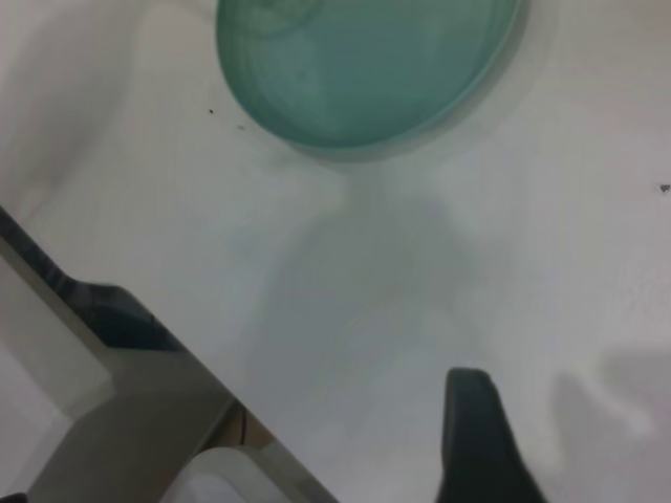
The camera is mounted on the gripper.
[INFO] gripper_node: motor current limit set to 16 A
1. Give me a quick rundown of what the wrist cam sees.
A teal-green round dish sits on a white surface at the top of the view, partly cut off by the frame. Grey and black hardware fills the lower left, and a dark finger-like part pokes in at the bottom. There are soft shadows and a few small dark specks on the surface.
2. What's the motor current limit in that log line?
16 A
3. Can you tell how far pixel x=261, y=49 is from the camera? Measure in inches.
About 17.0 inches
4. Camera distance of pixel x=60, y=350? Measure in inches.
About 34.9 inches
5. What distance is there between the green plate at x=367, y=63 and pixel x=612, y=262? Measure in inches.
About 7.5 inches
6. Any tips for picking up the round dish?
Grip it gently by the rim.
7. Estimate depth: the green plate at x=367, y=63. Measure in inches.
About 15.9 inches
